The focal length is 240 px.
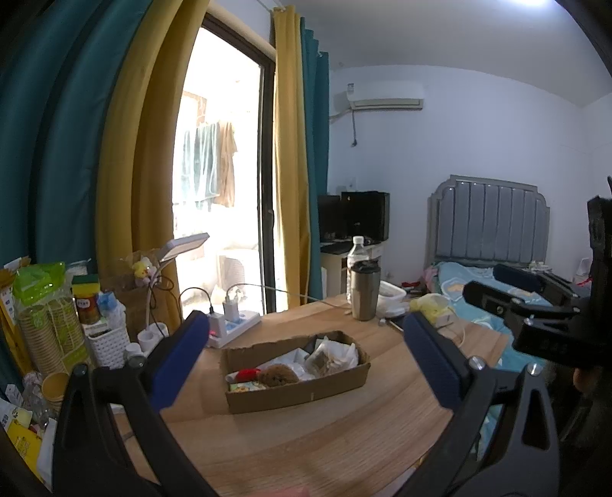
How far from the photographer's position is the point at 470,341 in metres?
0.463

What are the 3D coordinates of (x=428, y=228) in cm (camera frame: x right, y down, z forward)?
(124.1, -18.3, 210.7)

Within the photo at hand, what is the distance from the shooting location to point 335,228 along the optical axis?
209.7 cm

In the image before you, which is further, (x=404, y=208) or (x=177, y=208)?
(x=404, y=208)

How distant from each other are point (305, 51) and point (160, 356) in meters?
1.824

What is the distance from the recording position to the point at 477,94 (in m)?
1.566

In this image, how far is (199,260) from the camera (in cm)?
194.3

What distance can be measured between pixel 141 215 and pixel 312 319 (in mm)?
603

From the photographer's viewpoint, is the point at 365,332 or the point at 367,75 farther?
the point at 367,75

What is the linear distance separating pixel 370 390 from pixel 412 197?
2.162 metres

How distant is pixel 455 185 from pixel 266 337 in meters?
2.230

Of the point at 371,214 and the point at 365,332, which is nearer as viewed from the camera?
the point at 365,332

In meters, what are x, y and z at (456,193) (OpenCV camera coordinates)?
(1.500, -0.526, 1.909)

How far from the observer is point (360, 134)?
7.383 feet

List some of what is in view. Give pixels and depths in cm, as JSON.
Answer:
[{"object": "brown fuzzy sponge", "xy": [277, 375], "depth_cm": 35.8}, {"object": "shallow brown cardboard box", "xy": [297, 386], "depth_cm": 32.9}, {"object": "light wooden desk", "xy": [306, 440], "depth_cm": 26.9}]

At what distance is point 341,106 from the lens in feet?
7.382

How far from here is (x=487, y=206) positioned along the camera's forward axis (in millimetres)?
1778

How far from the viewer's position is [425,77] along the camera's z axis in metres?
1.782
